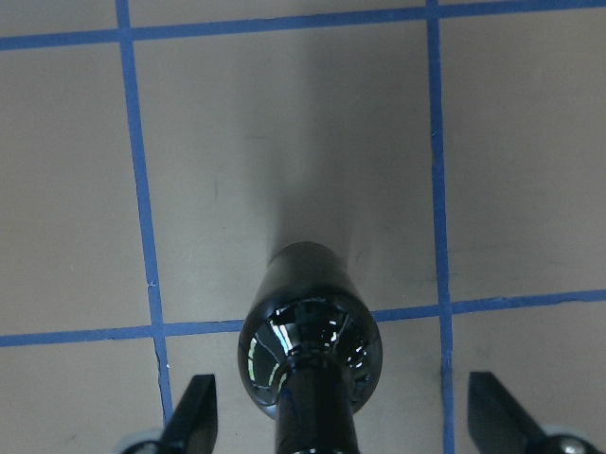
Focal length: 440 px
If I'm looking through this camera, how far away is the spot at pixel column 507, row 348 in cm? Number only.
37.5

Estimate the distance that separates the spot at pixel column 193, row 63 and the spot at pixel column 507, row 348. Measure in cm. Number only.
35.0

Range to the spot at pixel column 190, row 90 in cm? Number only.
34.3

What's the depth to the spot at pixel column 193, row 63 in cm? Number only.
34.1

